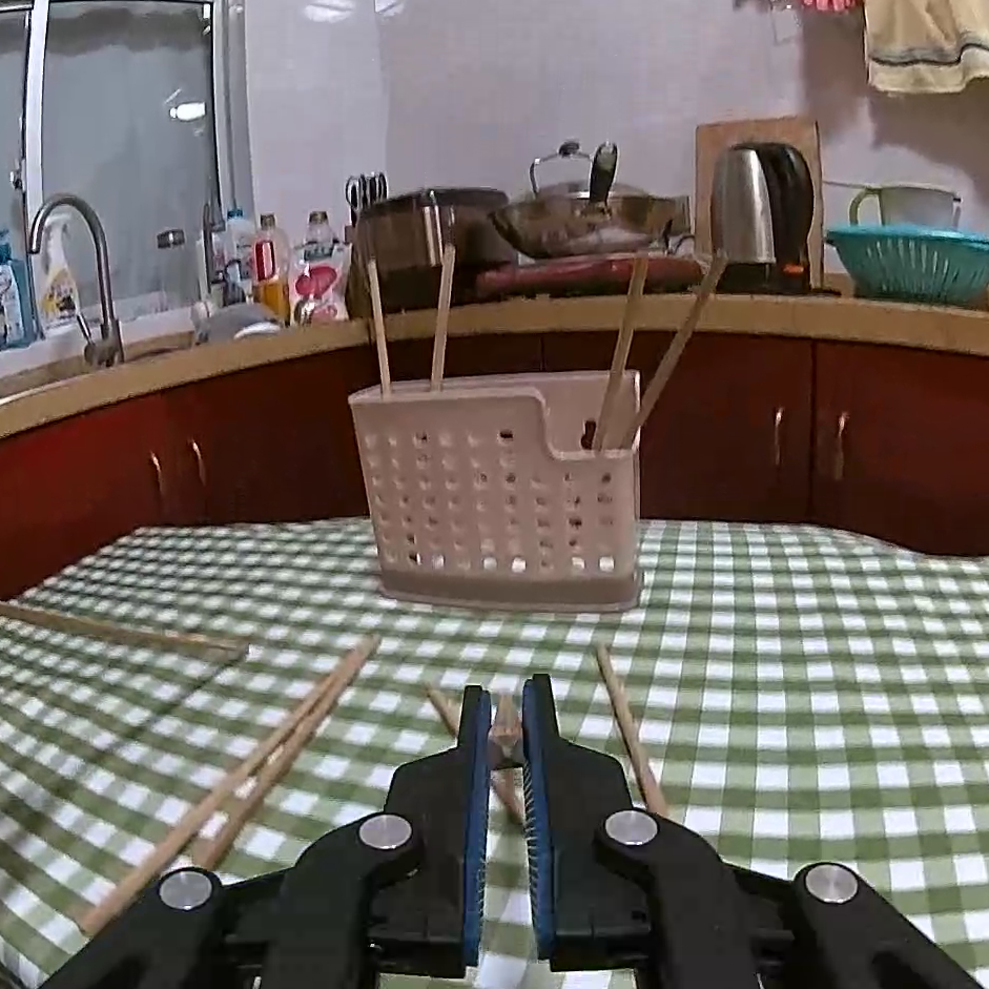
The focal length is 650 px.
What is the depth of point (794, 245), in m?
0.725
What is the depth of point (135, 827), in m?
0.245
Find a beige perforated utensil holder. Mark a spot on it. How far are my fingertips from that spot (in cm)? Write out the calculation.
Where the fingertips would meet: at (509, 724), depth ≈ 12.9 cm
Beige perforated utensil holder: at (502, 493), depth ≈ 39.2 cm
Ahead = object depth - fingertip depth = 39.2 - 12.9 = 26.3 cm
Right of the fingertips ≈ -0.2 cm
Down from the fingertips ≈ -6.9 cm
Straight-line distance = sqrt(ahead^2 + right^2 + down^2) = sqrt(26.3^2 + (-0.2)^2 + (-6.9)^2) = 27.2 cm
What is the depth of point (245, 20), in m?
1.138
